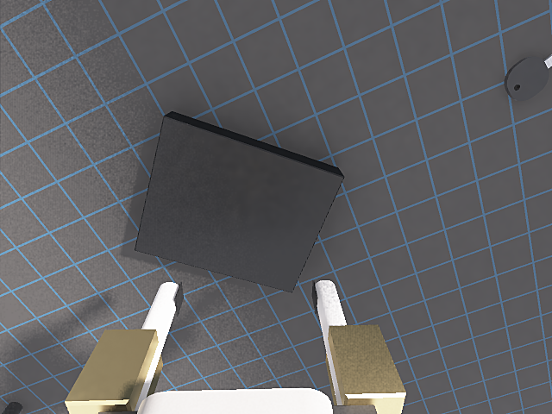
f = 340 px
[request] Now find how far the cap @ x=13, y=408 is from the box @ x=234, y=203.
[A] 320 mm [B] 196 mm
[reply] [A] 320 mm
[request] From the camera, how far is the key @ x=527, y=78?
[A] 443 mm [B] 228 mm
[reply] [B] 228 mm
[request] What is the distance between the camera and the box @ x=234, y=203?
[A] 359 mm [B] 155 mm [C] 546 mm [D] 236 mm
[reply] [D] 236 mm
